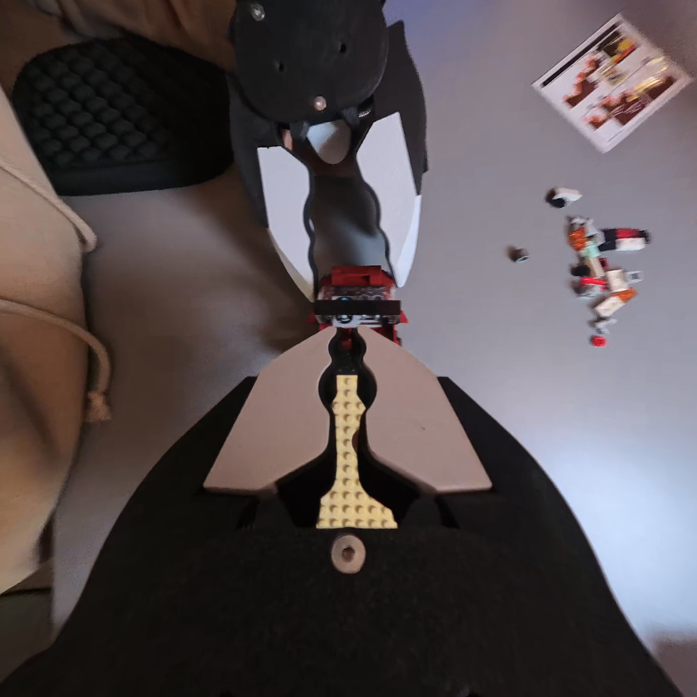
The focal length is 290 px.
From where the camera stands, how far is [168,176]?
231 mm

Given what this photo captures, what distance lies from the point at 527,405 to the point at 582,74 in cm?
27.9

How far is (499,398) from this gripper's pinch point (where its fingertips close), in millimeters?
139

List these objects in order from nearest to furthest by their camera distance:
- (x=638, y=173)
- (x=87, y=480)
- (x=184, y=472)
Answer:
1. (x=184, y=472)
2. (x=87, y=480)
3. (x=638, y=173)

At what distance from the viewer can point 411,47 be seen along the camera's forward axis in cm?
25.1

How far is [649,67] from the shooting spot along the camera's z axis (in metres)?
0.243

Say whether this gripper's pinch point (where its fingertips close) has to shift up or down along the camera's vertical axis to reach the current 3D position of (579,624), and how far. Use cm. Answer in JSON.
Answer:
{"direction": "down", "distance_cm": 4.8}

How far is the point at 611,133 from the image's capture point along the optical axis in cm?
23.7

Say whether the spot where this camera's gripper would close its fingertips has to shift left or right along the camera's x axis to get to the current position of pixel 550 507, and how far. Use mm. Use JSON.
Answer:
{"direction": "right", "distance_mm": 42}

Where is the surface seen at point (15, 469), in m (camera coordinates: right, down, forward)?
(-0.199, 0.073, 0.175)

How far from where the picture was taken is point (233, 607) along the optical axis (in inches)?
1.71

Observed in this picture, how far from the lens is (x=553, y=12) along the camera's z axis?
0.251 meters

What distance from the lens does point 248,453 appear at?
71 mm

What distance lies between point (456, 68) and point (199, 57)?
8.25 inches

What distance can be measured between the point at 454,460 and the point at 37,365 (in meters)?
0.250

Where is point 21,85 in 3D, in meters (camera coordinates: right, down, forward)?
(-0.260, -0.209, 0.233)

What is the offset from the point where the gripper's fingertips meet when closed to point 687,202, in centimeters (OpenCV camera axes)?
(26.5, -10.6, 8.4)

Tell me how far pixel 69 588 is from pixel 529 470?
30.3 cm

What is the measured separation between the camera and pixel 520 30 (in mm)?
250

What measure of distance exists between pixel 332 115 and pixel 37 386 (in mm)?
240

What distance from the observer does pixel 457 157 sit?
23.8 cm

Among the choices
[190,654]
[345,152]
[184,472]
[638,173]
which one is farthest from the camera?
[638,173]

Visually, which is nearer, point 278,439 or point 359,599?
point 359,599

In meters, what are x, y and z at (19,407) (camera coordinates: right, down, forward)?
(-0.194, 0.035, 0.173)

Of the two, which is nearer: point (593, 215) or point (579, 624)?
point (579, 624)

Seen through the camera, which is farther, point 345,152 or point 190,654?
point 345,152

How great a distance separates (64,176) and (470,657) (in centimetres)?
34.9
